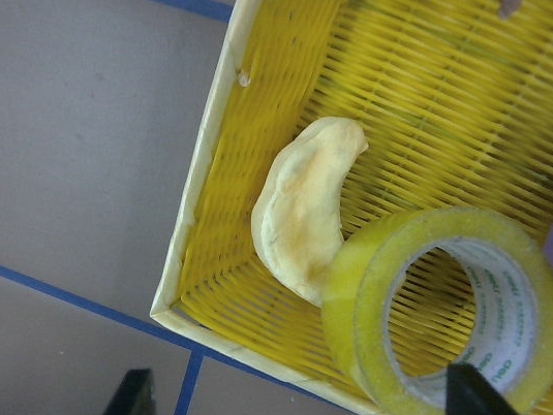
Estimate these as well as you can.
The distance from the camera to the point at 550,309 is 0.24 m.
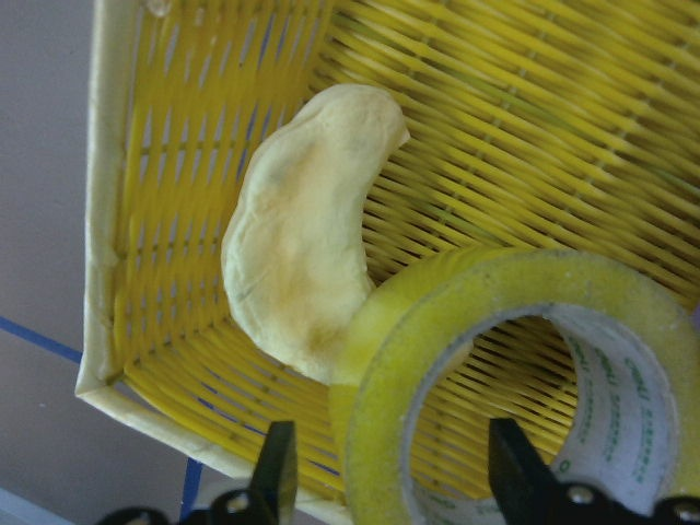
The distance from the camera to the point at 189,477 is 0.32 m.
